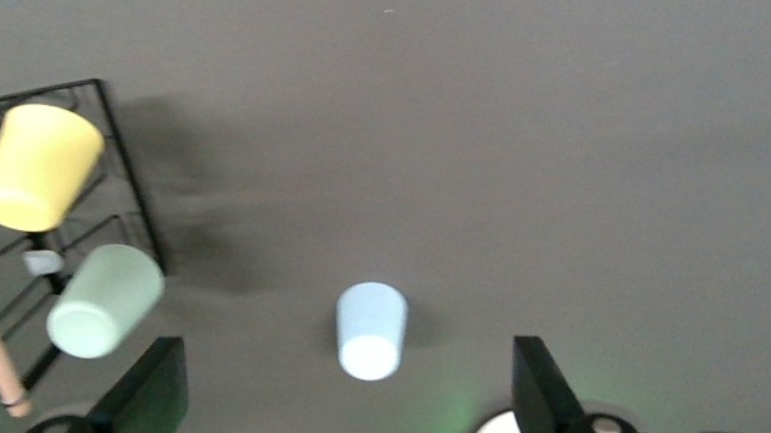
Give a pixel on the blue cup, and its distance along the optical axis in inches. If it isn't there, say "null".
Answer: 371,331, 22.1 in
Find the green cup. Give the pixel, then the depth in inches. If it isn't there, say "null".
Answer: 102,304, 18.5 in
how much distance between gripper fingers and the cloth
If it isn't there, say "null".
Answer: null
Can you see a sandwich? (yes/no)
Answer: no
Locate a yellow cup and estimate the distance from the camera (inches). If it isn't there, say "null".
Answer: 39,166, 16.7 in
